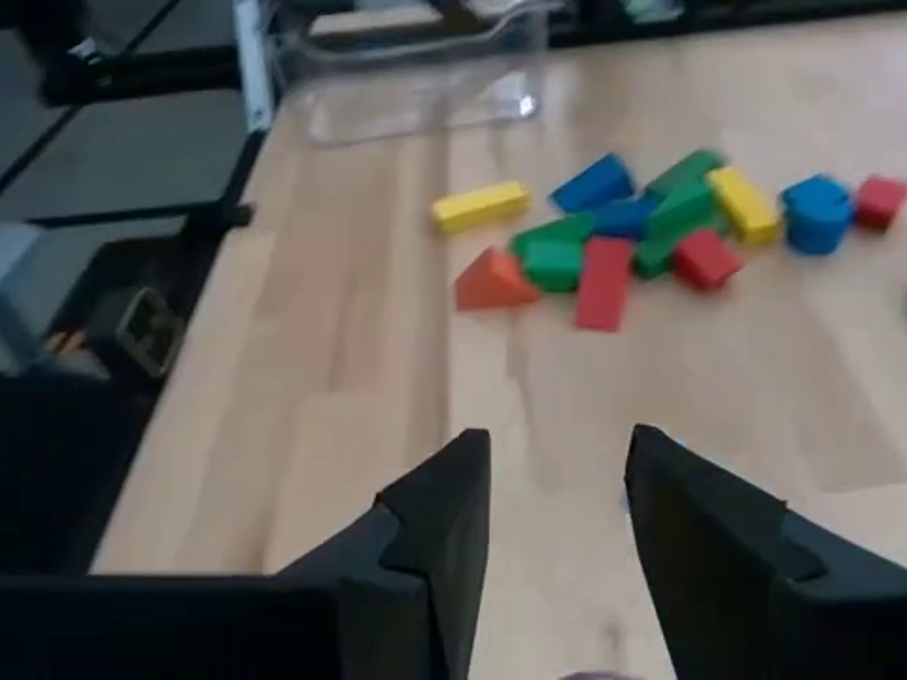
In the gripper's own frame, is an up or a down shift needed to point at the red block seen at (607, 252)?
Down.
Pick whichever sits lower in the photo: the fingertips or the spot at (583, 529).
The spot at (583, 529).
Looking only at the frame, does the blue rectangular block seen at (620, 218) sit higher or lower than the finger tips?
Higher.
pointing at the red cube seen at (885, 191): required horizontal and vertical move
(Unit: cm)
25.2 cm to the right and 0.4 cm up.
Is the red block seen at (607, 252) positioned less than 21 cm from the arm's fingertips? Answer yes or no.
No.
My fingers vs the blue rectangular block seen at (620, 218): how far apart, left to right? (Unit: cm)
6.7 cm to the right.
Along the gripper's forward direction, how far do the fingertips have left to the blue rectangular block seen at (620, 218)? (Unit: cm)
34.7 cm.
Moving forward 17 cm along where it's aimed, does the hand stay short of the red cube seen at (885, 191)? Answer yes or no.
Yes.
